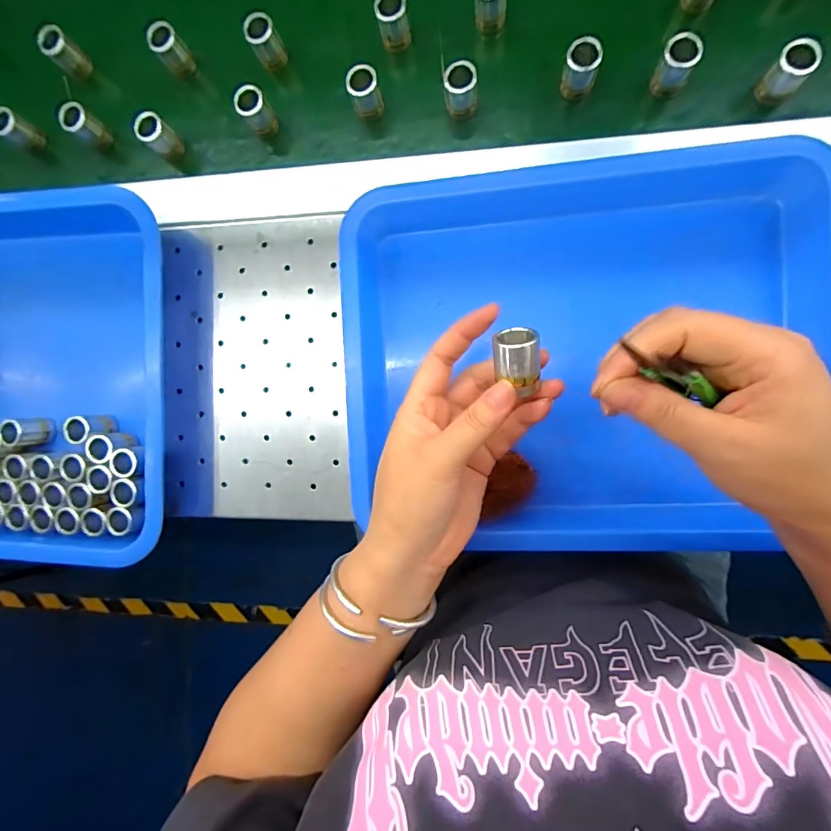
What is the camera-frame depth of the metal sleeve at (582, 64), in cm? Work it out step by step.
Edges: (589, 35), (573, 100)
Real size across the view ≈ 4.8 cm
Apparent size = √((589 - 573)² + (100 - 35)²) = 67 px
Focal length ≈ 430 px
Depth = focal length × real size / apparent size = 430 × 4.8 / 67 = 30.8 cm
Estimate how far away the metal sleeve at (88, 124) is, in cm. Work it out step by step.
Edges: (60, 106), (106, 147)
Real size across the view ≈ 5.3 cm
Apparent size = √((106 - 60)² + (147 - 106)²) = 62 px
Depth = focal length × real size / apparent size = 430 × 5.3 / 62 = 36.8 cm
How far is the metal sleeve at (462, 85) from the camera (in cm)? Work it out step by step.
Edges: (460, 59), (461, 118)
Real size across the view ≈ 4.4 cm
Apparent size = √((461 - 460)² + (118 - 59)²) = 59 px
Depth = focal length × real size / apparent size = 430 × 4.4 / 59 = 32.1 cm
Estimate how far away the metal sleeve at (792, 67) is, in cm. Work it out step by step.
Edges: (817, 40), (758, 102)
Real size across the view ≈ 5.7 cm
Apparent size = √((817 - 758)² + (102 - 40)²) = 86 px
Depth = focal length × real size / apparent size = 430 × 5.7 / 86 = 28.5 cm
